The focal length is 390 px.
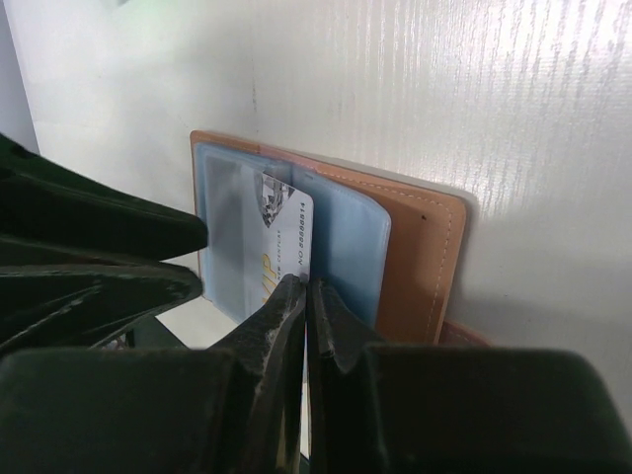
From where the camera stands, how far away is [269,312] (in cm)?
10.1

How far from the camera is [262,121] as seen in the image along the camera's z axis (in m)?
0.170

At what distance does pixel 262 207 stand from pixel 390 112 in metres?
0.065

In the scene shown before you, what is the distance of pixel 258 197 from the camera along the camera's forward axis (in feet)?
0.533

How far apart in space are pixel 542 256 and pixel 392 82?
0.067 metres

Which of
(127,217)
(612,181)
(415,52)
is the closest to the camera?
(612,181)

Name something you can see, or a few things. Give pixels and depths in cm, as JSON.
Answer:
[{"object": "card holder", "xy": [425, 247], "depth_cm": 12.2}]

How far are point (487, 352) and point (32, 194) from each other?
0.545 ft

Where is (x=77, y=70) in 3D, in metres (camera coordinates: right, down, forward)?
(-0.208, -0.144, 0.335)

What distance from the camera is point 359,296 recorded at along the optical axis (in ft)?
0.434

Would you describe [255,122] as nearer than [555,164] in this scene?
No

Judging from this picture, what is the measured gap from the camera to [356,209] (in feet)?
0.416

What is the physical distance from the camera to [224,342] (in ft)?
0.272

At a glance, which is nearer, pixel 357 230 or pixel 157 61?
pixel 357 230

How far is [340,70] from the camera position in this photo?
134mm

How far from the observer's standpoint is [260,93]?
16.7 centimetres

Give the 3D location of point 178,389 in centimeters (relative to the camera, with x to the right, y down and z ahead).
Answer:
(-1.1, 1.3, 3.2)
